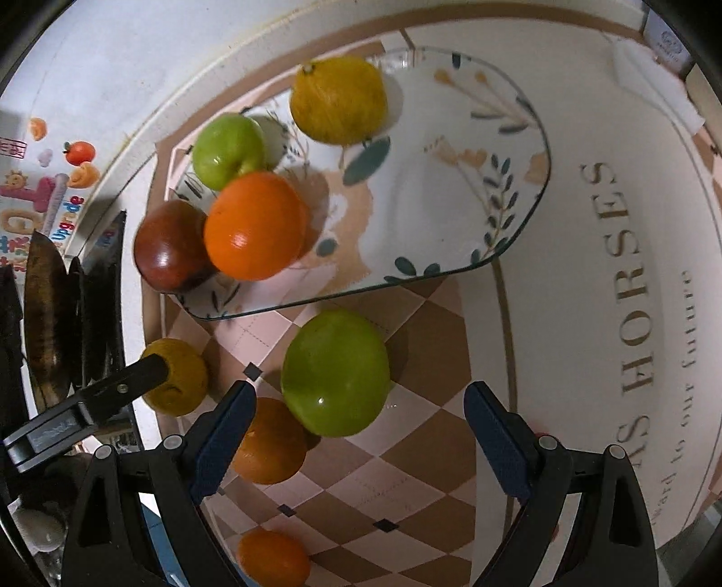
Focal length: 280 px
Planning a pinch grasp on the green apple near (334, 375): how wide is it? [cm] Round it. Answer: 5
